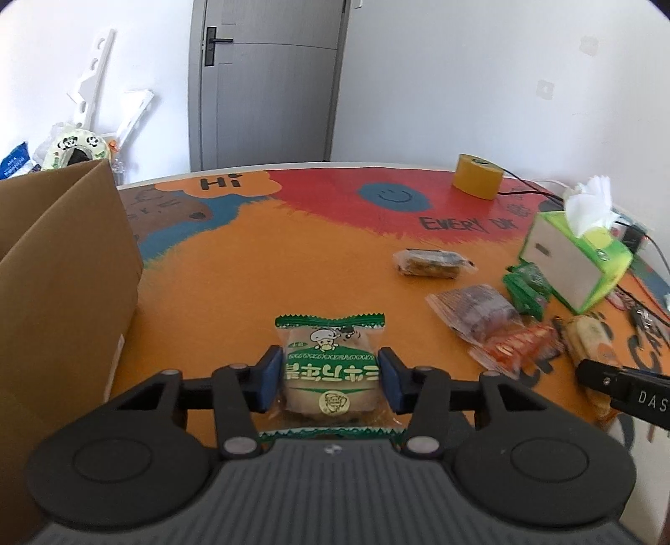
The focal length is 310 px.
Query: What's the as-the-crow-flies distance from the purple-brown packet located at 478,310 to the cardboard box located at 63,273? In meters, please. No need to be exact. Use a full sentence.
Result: Measured point to point, the purple-brown packet located at 478,310 and the cardboard box located at 63,273 are 0.22 m apart.
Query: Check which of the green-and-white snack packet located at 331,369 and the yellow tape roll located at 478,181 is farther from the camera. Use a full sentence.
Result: Between the green-and-white snack packet located at 331,369 and the yellow tape roll located at 478,181, the more distant from the lens is the yellow tape roll.
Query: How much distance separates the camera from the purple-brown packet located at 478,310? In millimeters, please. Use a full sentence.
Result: The purple-brown packet located at 478,310 has a depth from the camera of 187 mm.
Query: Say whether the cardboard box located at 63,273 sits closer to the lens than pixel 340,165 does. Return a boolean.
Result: true
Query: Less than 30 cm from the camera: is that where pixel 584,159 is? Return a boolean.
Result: false
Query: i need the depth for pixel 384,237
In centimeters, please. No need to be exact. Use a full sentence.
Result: From where the picture was taken, pixel 384,237 is about 29 cm away.
